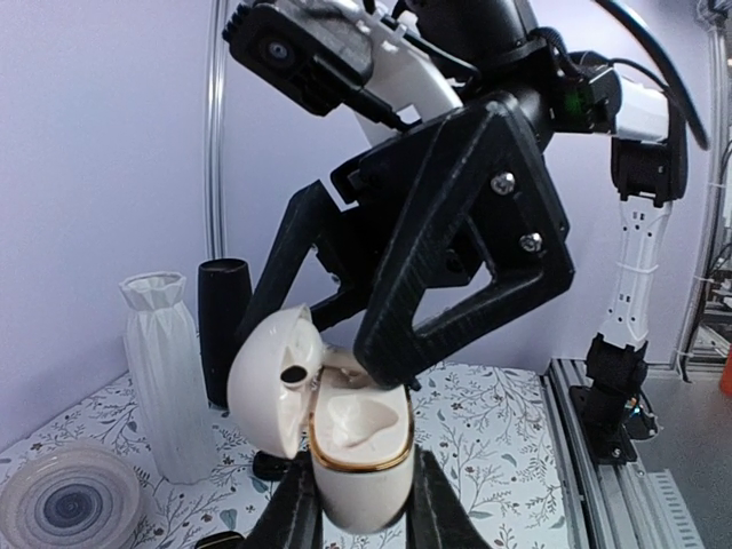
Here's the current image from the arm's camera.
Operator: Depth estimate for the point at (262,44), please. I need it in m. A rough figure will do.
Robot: approx. 0.12 m
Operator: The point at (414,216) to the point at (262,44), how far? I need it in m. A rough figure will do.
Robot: approx. 0.09 m
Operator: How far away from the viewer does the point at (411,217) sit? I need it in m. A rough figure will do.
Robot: approx. 0.10 m
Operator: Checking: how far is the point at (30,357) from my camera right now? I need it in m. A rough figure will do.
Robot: approx. 0.41 m
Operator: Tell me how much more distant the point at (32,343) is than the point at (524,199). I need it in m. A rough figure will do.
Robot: approx. 0.31 m
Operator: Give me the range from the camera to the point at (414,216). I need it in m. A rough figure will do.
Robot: approx. 0.10 m
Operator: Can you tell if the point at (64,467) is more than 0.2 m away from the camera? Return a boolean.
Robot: true
